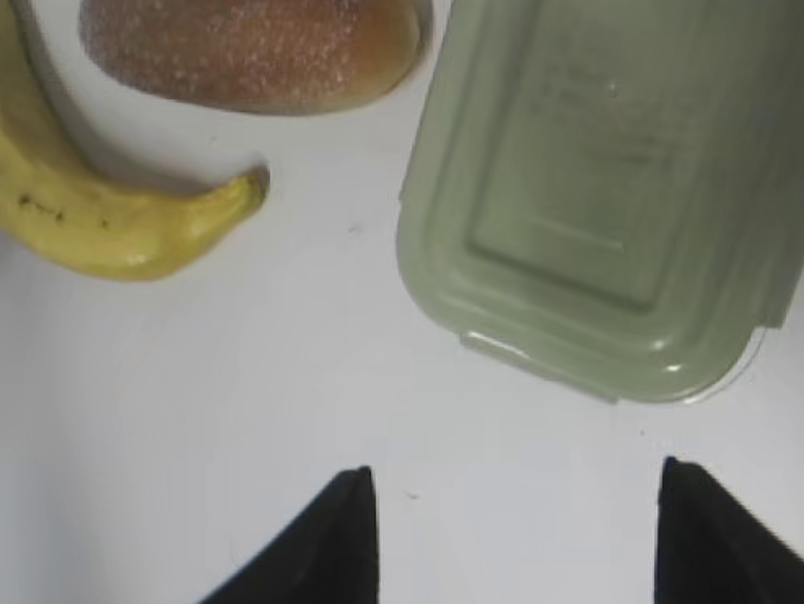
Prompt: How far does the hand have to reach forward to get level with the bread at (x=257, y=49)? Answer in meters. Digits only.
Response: 0.160

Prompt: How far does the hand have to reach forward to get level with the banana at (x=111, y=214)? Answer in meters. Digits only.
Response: 0.193

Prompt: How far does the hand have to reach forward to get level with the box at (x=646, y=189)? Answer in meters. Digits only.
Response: 0.101

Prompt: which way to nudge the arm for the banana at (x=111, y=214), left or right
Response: left

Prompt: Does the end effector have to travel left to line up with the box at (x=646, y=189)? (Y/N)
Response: N.

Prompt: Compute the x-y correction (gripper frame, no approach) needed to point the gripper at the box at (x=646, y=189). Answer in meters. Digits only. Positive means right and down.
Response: (0.036, -0.028)

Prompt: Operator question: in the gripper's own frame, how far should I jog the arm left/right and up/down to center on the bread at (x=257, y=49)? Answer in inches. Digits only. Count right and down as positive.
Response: (-2.9, -2.2)

